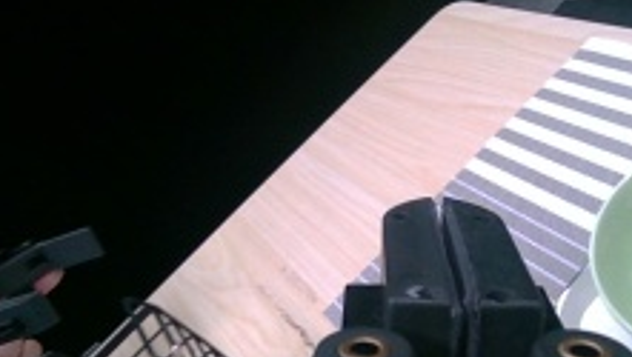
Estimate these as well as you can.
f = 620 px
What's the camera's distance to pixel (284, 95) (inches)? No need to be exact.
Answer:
51 in
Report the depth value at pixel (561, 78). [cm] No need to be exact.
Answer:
47 cm
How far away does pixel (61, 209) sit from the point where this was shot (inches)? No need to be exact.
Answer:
45 in
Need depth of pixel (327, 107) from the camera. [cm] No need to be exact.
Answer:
135 cm
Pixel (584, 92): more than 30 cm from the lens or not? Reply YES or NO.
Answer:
YES
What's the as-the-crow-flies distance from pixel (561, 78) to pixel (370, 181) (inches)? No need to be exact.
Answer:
7 in
